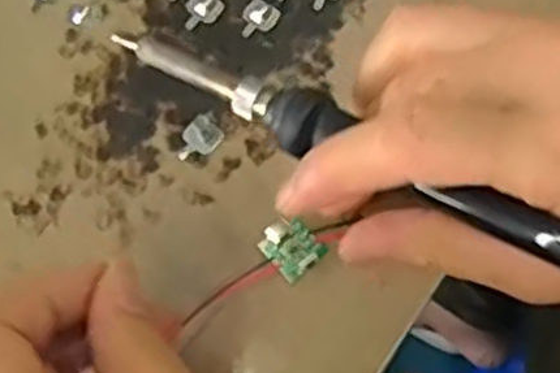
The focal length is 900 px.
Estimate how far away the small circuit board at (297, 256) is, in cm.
31.4
